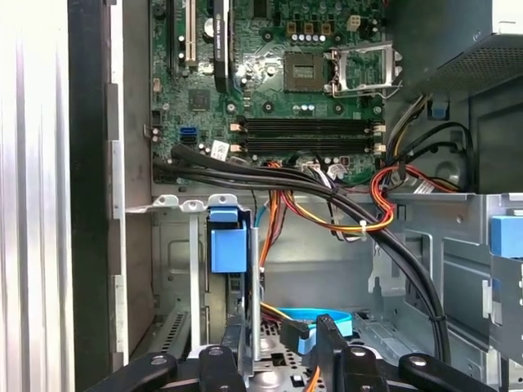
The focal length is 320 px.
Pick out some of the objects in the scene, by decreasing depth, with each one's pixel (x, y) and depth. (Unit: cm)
blue plastic latch: [438, 110]; 36.3 cm
metal CPU socket bracket: [338, 86]; 34.1 cm
green motherboard: [274, 104]; 33.9 cm
black cable bundle: [403, 155]; 33.8 cm
black cable connector: [402, 171]; 30.7 cm
red yellow wire bundle: [278, 199]; 28.5 cm
black cable bundle: [212, 171]; 26.5 cm
blue plastic latch: [229, 247]; 19.7 cm
blue plastic latch: [506, 232]; 19.7 cm
black cable connector: [291, 331]; 16.3 cm

